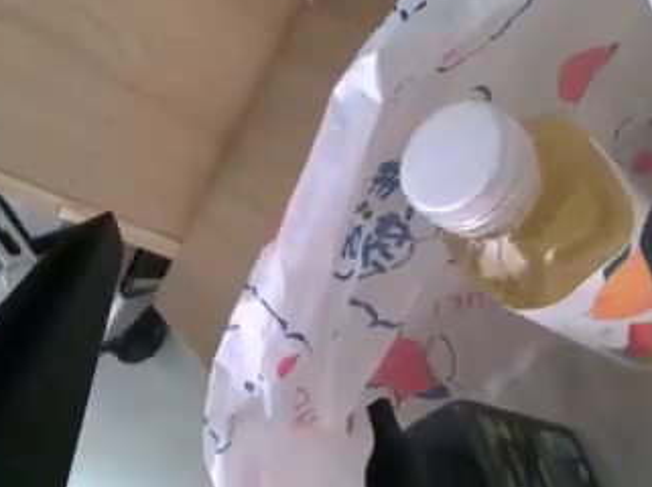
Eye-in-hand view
Q: If the white cap at x=472, y=173 were slid sideways to the farther side edge of the photo, which edge would it reach, left or right?
A: left
Q: If someone viewed this photo upside down, would the bottle at x=480, y=477 look lower than the white cap at x=472, y=173 to them?
A: no
Q: Scanning upward from the bottom edge of the image, which of the bottle at x=480, y=477 or the white cap at x=472, y=173 do you hit first?
A: the bottle
